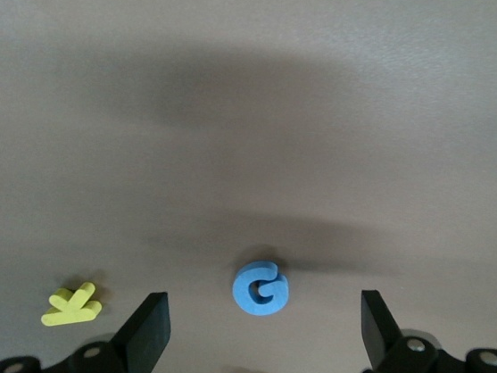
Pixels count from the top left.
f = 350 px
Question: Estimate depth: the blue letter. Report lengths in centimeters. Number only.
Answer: 19.6

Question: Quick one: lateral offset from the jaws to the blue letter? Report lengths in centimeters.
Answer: left 0.4

